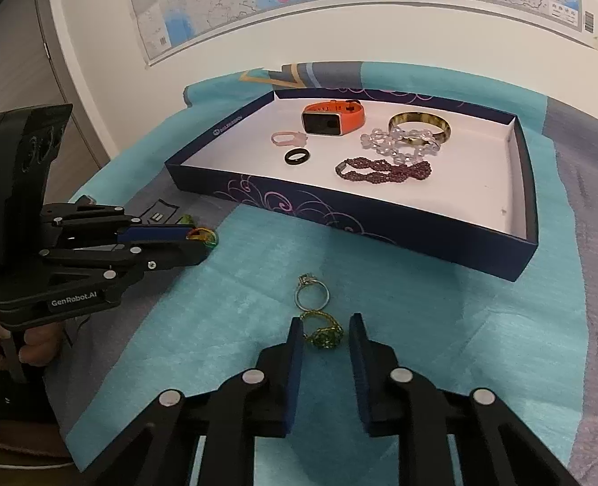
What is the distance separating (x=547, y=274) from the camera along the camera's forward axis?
0.356ft

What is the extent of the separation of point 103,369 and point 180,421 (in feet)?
0.437

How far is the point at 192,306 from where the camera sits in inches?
6.12

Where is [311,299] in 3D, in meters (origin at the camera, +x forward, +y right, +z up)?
(0.140, 0.006, -0.029)

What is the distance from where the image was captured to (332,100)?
0.281 m

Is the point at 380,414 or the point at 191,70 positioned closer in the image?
the point at 380,414

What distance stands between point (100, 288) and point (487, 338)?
0.188 metres

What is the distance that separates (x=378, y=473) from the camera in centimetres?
7.5

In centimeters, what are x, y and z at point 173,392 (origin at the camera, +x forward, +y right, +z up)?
(6.5, -3.8, -4.2)

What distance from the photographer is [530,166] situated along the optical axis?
0.425ft

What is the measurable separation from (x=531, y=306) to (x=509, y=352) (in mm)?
32

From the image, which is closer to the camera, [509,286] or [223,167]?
[509,286]

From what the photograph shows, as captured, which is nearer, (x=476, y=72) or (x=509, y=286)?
(x=509, y=286)

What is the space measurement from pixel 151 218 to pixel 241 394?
21.9cm

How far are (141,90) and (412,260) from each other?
36.75 inches

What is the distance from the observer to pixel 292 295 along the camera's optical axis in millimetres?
145

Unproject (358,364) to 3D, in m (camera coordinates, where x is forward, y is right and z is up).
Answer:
(0.088, 0.020, -0.043)

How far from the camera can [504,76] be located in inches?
8.66

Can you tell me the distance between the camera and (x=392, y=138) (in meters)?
0.219

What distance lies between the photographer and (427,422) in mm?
51

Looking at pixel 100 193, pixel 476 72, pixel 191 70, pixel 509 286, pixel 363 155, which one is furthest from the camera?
pixel 191 70

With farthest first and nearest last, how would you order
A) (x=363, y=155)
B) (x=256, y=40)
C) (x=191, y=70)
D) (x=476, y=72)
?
(x=191, y=70), (x=256, y=40), (x=476, y=72), (x=363, y=155)

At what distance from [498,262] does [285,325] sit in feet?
0.377
